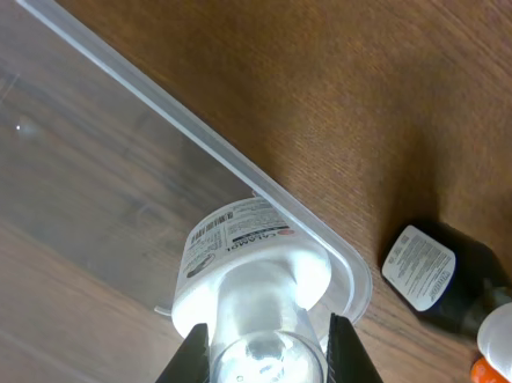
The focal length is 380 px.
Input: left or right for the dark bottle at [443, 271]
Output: right
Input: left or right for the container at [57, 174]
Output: left
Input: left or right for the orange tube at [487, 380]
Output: right
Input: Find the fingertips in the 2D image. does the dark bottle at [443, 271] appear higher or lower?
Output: higher
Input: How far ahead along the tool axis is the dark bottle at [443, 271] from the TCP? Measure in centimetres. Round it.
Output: 9 cm
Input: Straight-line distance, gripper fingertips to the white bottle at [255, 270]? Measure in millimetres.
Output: 22 mm
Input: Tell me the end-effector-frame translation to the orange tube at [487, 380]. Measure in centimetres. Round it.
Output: right 17 cm, down 15 cm, forward 12 cm
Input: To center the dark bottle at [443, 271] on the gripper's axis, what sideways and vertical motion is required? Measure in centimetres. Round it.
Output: right 10 cm, down 4 cm
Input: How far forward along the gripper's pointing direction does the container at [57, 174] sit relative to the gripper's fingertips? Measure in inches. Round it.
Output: 5 in
